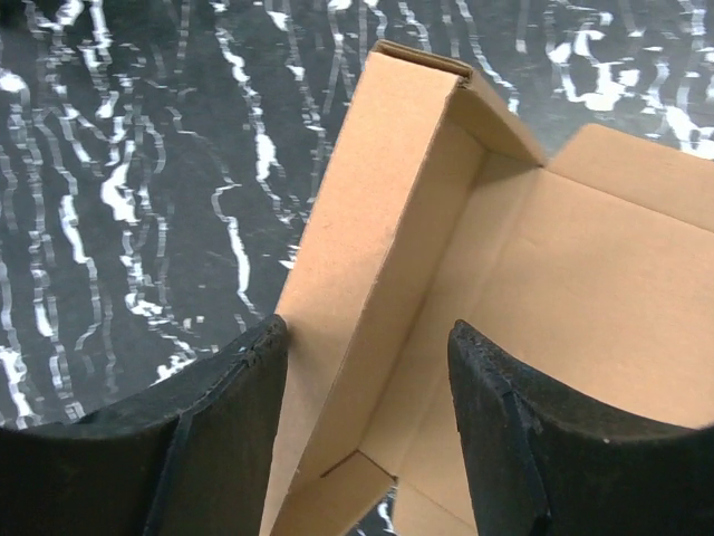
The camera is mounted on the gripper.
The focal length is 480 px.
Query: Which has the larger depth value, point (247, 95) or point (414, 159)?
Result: Point (247, 95).
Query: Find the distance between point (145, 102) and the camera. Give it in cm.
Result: About 33.5 cm.
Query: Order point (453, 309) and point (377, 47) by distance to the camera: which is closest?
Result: Point (377, 47).
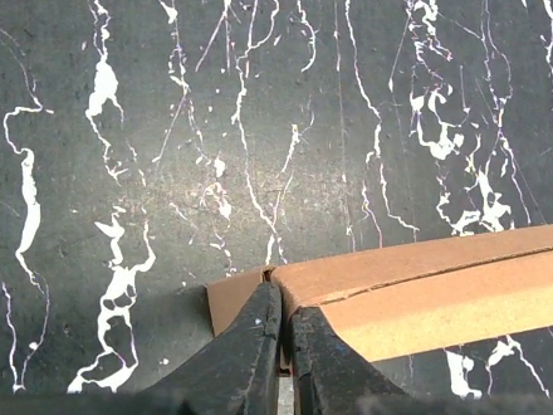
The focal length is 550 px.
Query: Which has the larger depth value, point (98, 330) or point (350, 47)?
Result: Point (350, 47).
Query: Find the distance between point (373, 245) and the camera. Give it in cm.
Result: About 30.3 cm.
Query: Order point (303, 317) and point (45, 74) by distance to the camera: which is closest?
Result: Point (303, 317).
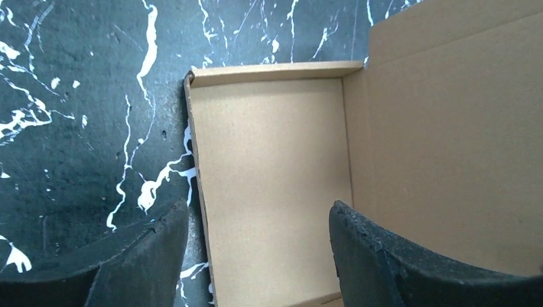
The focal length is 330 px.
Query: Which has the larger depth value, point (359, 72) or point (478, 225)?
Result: Point (359, 72).
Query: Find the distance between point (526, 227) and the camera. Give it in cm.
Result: About 16.1 cm.
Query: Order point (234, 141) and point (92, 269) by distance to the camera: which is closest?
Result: Point (92, 269).
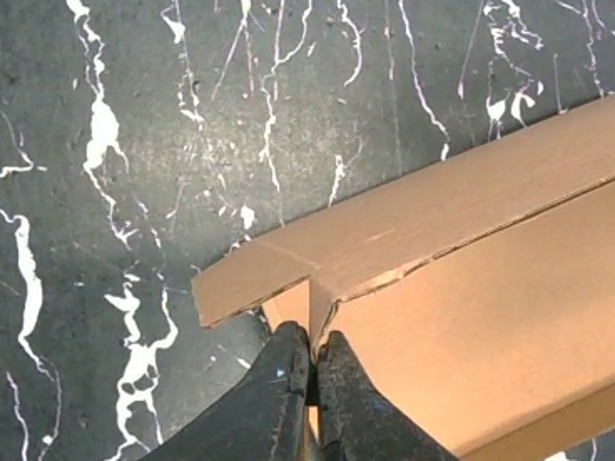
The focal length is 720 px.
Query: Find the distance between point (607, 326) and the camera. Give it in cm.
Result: About 33.9 cm.
